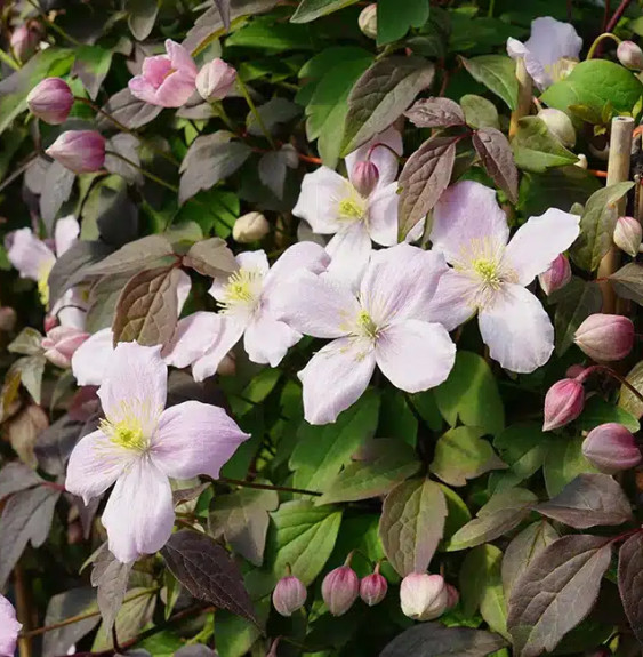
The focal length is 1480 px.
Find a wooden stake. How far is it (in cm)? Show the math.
Pixel: (616, 176)
Opposite edges: (607, 311), (623, 117)
Size in pixels = sqrt((623 - 607)**2 + (311 - 117)**2) = 195 px
Actual size ~ 5.8 cm
Depth = focal length * actual size / size in pixels = 1480 * 5.8 / 195 = 44.0 cm
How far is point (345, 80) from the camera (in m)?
0.500
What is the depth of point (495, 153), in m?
0.440
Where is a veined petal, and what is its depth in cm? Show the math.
Pixel: (139, 512)
Opposite edges: (128, 562), (150, 457)
Size in pixels = sqrt((150 - 128)**2 + (562 - 457)**2) = 107 px
Actual size ~ 3.0 cm
Depth = focal length * actual size / size in pixels = 1480 * 3.0 / 107 = 41.5 cm
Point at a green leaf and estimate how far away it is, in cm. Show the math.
Pixel: (384, 96)
Opposite edges: (342, 154), (420, 57)
Size in pixels = sqrt((420 - 342)**2 + (154 - 57)**2) = 124 px
Actual size ~ 4.0 cm
Depth = focal length * actual size / size in pixels = 1480 * 4.0 / 124 = 47.7 cm
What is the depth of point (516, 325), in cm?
42.6
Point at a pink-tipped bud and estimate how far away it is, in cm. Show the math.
Pixel: (605, 337)
Opposite edges: (573, 337), (633, 337)
Size in pixels = 633 - 573 = 60 px
Actual size ~ 1.7 cm
Depth = focal length * actual size / size in pixels = 1480 * 1.7 / 60 = 41.9 cm
